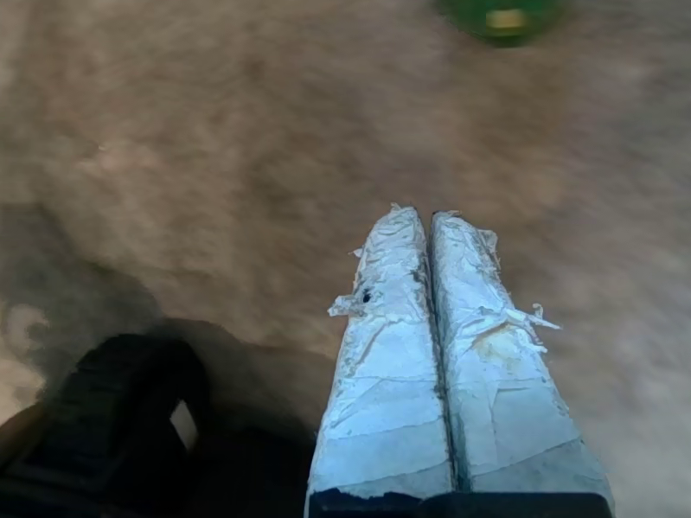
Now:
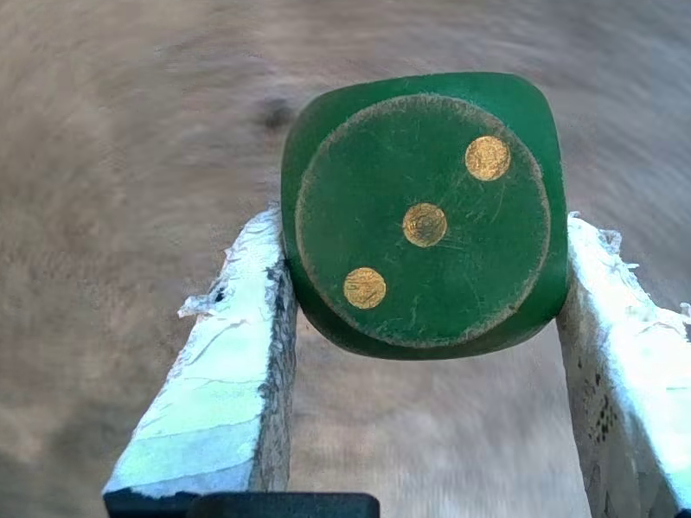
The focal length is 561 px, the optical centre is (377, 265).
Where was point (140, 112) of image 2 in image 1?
[383, 55]
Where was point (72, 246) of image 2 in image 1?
[347, 178]
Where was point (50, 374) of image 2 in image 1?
[344, 284]
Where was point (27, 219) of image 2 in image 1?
[311, 165]
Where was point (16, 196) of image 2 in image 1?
[301, 149]
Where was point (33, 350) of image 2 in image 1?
[329, 268]
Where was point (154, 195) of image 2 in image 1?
[403, 119]
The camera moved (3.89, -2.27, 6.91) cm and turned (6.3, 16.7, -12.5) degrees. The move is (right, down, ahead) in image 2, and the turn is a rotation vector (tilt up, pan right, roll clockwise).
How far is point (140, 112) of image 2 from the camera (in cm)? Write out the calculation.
Same point in image 1: (383, 55)
Lens distortion: small
Without the rotation = (383, 55) rotated by (-6.3, -16.7, 12.5) degrees = (259, 106)
Shift in x = 259 − 140 = 119 px
Pixels from centre = 259 − 377 = -118 px
Depth = (focal length × move right − pixels from centre × move ahead) ÷ shift = (561 × 3.89 − (-118) × 6.91) ÷ 119 = (2182.29 − (-815.38)) ÷ 119 = 2997.67 ÷ 119 = 25.2 cm
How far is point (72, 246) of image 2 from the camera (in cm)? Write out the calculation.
Same point in image 1: (347, 178)
Lens distortion: small
Without the rotation = (347, 178) rotated by (-6.3, -16.7, 12.5) degrees = (192, 214)
Shift in x = 192 − 72 = 120 px
Pixels from centre = 192 − 377 = -185 px
Depth = (focal length × move right − pixels from centre × move ahead) ÷ shift = (561 × 3.89 − (-185) × 6.91) ÷ 120 = (2182.29 − (-1278.35)) ÷ 120 = 3460.64 ÷ 120 = 28.8 cm
